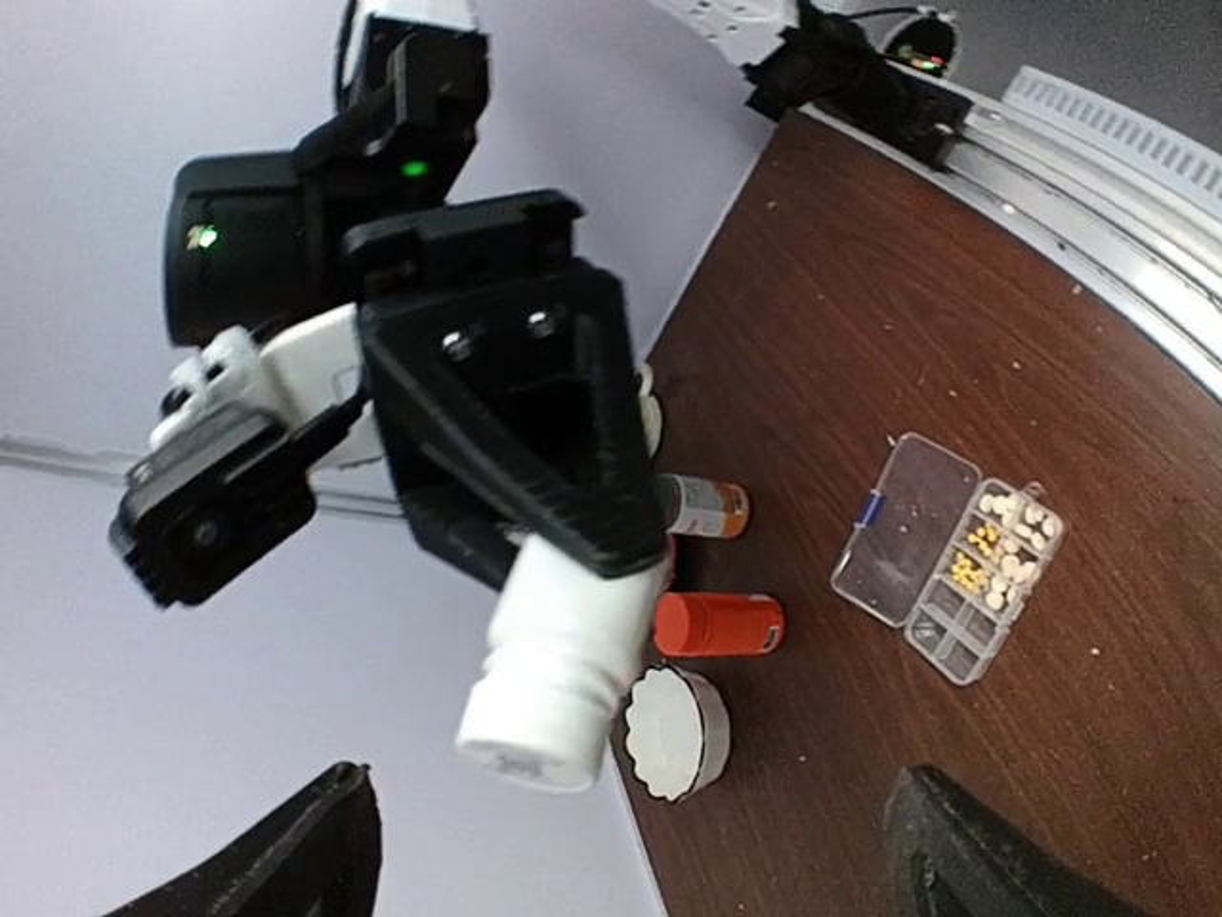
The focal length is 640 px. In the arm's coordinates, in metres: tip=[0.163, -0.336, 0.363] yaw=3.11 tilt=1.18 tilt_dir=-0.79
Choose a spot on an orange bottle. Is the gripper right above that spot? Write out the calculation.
Orange bottle: pixel (697, 621)
Spot straight below the gripper: (1182, 657)
Error right in the image ≈ -0.327 m
Error up in the image ≈ 0.048 m
Image right, in the arm's axes = (cos(yaw), sin(yaw)) = (cos(3.11), sin(3.11)) = (-1.000, 0.032)
Image up, in the arm's axes = (-sin(yaw), cos(yaw)) = (-0.032, -1.000)
Move = error right × image right + error up × image up = -0.327 × (-1.000, 0.032) + 0.048 × (-0.032, -1.000) = (0.325, -0.058) m
Target = tip + move = (0.163, -0.336) + (0.325, -0.058) = (0.488, -0.394) m
Length of the move = √(0.325² + (-0.058)²) = 0.330 m
Lined up (within 0.02 m)? 0.330 ≥ 0.02, so no
